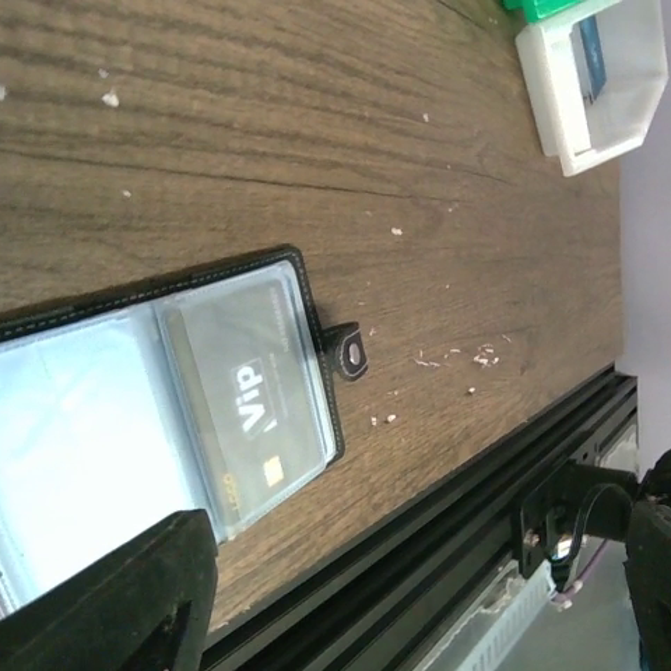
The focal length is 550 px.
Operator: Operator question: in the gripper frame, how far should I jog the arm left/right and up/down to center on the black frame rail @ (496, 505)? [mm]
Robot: 59 mm right, then 218 mm down
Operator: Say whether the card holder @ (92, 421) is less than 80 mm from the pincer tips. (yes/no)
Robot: No
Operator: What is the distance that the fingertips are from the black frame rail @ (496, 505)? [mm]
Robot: Approx. 340 mm
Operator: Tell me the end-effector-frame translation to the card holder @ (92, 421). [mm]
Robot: 100 mm left, then 21 mm down, then 68 mm forward
